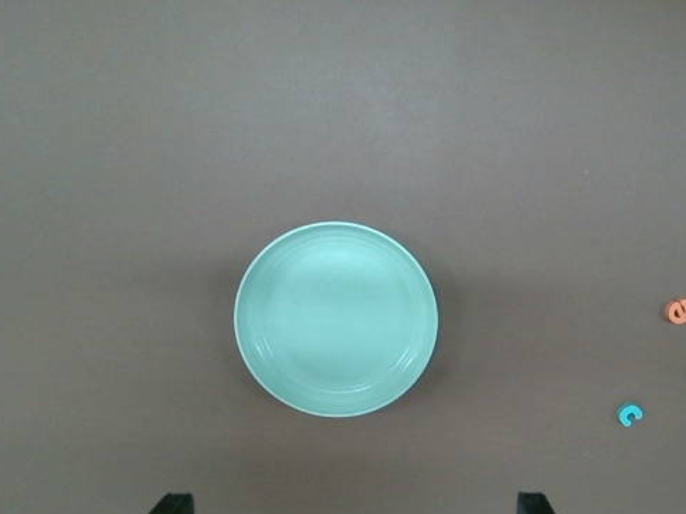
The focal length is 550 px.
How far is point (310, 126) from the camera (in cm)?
51.3
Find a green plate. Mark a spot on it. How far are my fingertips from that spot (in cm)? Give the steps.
Where the fingertips would meet: pixel (357, 505), depth ~ 16.4 cm
Green plate: pixel (335, 307), depth ~ 54.9 cm
Forward = object depth - fingertip depth = 54.9 - 16.4 = 38.5 cm
Right of the fingertips ~ -4.6 cm
Down from the fingertips ~ -5.4 cm
Total distance = sqrt(forward**2 + right**2 + down**2) = sqrt(38.5**2 + (-4.6)**2 + (-5.4)**2) = 39.1 cm
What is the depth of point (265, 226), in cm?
53.2
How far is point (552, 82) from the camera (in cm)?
51.4
